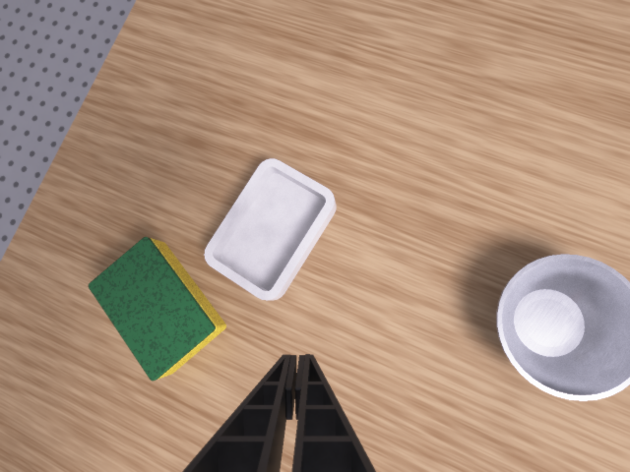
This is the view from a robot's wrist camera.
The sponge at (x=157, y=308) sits 11.9 inches from the camera.
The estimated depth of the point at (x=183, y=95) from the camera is 14.5 inches.
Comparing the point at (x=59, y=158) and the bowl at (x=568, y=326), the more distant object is the point at (x=59, y=158).
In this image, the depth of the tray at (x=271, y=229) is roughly 13.0 inches.
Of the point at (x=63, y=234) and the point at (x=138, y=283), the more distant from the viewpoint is the point at (x=63, y=234).
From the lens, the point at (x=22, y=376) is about 13.4 inches away.
